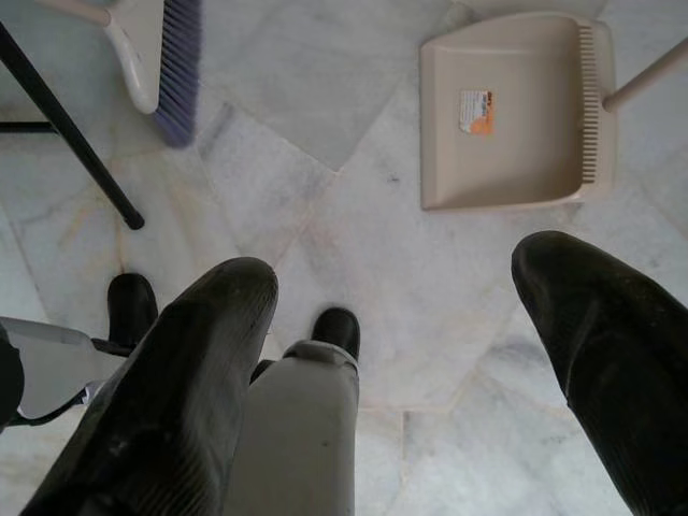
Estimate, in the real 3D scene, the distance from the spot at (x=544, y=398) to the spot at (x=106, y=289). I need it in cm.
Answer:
It's about 68.5 cm.
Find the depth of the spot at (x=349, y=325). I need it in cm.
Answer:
Approximately 64.9 cm.
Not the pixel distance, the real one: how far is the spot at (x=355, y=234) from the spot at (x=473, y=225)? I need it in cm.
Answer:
Best guess: 17.6 cm.
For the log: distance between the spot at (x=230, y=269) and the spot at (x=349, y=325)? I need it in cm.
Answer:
It comes to 56.7 cm.
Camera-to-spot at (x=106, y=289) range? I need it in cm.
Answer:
Its depth is about 68.1 cm.
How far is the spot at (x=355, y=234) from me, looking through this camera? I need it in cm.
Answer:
66.6 cm, roughly.
